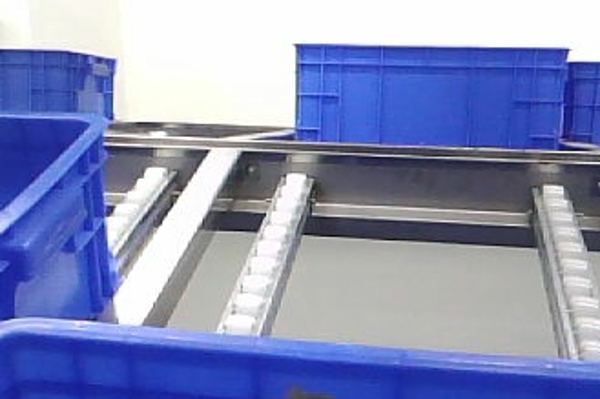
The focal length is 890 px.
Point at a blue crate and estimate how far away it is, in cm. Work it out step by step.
Position in the image: (442, 97)
Endpoints: (298, 92), (563, 99)
Apparent span = sqrt((563 - 298)^2 + (99 - 92)^2) = 265 px
Physical span: about 38.5 cm
Depth = focal length * physical span / apparent span = 890 * 38.5 / 265 = 129.3 cm
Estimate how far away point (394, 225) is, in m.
1.034
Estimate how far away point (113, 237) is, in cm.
88.6
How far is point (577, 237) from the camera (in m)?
0.877
